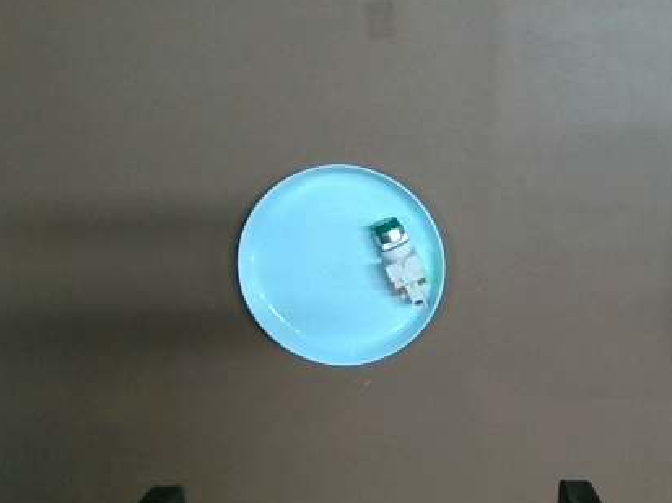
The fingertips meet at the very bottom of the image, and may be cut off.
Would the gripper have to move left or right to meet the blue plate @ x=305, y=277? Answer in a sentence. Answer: From the hand's current position, the blue plate @ x=305, y=277 is to the left.
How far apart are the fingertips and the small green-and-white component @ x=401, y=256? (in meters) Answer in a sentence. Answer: The small green-and-white component @ x=401, y=256 sits 0.389 meters from the gripper's fingertips.
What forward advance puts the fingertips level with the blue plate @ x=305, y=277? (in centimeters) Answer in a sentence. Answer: The forward distance from the fingertips along the gripper's axis to the blue plate @ x=305, y=277 is 41.5 centimeters.
